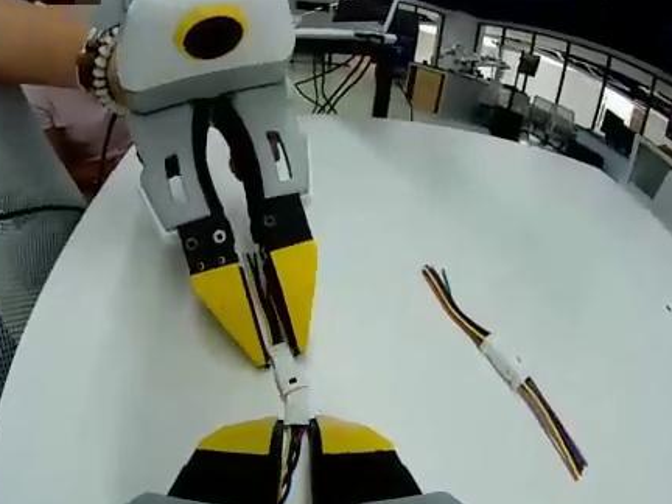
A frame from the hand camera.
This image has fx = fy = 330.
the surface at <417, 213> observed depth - 27.6 cm
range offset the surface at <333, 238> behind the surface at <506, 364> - 7.6 cm
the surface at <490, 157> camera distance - 48.3 cm
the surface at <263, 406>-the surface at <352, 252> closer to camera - the surface at <263, 406>
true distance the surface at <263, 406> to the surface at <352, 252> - 12.0 cm
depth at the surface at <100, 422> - 9.8 cm
